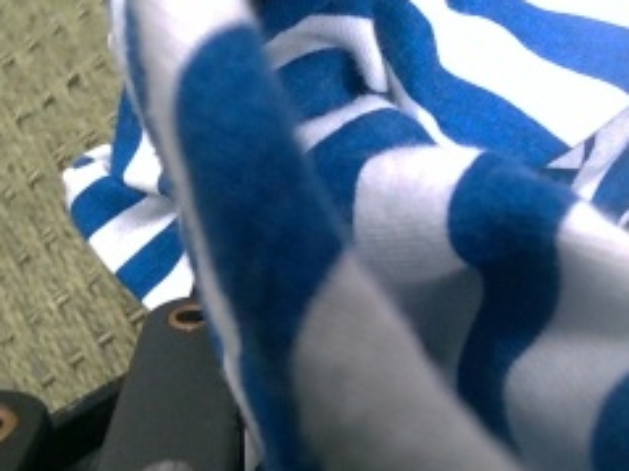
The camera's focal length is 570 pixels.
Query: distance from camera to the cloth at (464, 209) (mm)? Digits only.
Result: 68
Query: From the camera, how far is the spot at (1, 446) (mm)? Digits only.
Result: 62
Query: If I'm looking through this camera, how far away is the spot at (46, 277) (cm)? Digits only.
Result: 21.7
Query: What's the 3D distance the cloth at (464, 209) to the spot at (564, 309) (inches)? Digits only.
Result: 0.6
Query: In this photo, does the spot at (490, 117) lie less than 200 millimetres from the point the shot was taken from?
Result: yes
